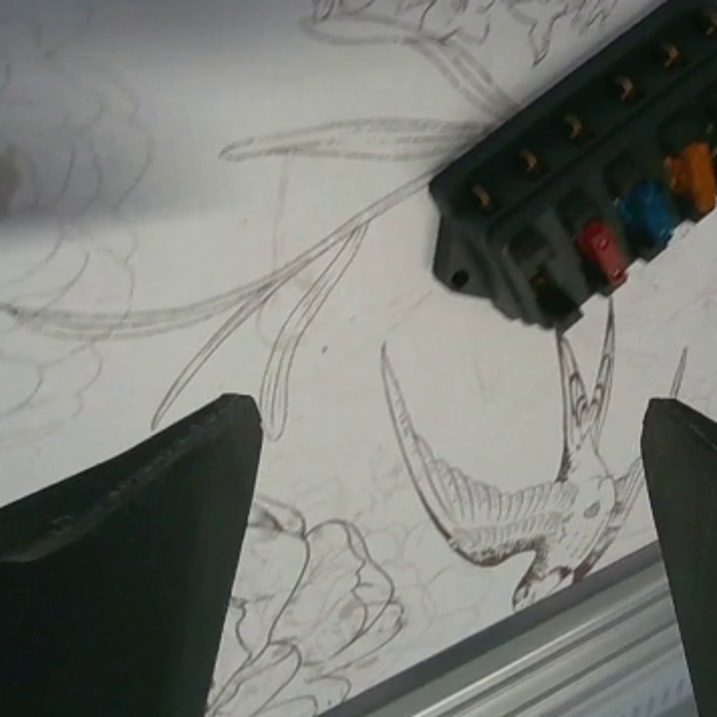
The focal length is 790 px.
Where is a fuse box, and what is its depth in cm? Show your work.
Position in the image: (581, 188)
Opposite edges: (549, 90), (667, 243)
Apparent size = sqrt((667 - 549)^2 + (243 - 90)^2) = 193 px
Real size: about 5.0 cm
Depth = focal length * real size / apparent size = 790 * 5.0 / 193 = 20.5 cm
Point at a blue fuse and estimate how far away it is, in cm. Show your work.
Position in the image: (651, 218)
Opposite edges: (628, 226), (671, 204)
Apparent size = sqrt((671 - 628)^2 + (226 - 204)^2) = 48 px
Real size: about 1.2 cm
Depth = focal length * real size / apparent size = 790 * 1.2 / 48 = 19.8 cm
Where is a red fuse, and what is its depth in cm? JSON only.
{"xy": [599, 244], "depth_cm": 19.6}
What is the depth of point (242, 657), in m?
0.257
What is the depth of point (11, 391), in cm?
17.5
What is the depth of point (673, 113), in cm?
19.5
